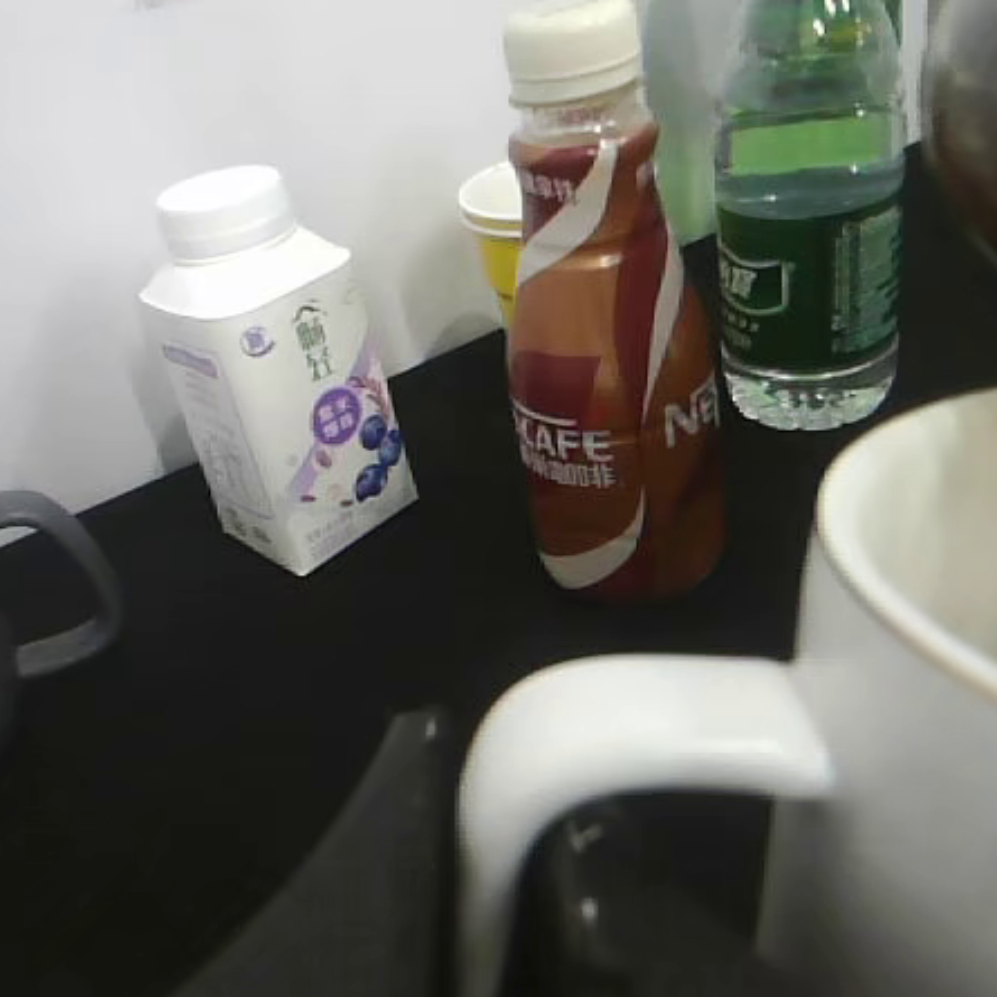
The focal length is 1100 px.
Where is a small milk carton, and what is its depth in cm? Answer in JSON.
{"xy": [276, 370], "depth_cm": 33.1}
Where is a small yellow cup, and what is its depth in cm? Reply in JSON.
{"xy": [496, 213], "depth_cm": 39.0}
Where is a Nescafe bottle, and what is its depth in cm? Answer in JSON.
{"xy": [608, 337], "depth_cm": 27.9}
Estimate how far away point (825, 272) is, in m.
0.32
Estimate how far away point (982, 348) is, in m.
0.38
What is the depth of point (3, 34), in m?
0.35
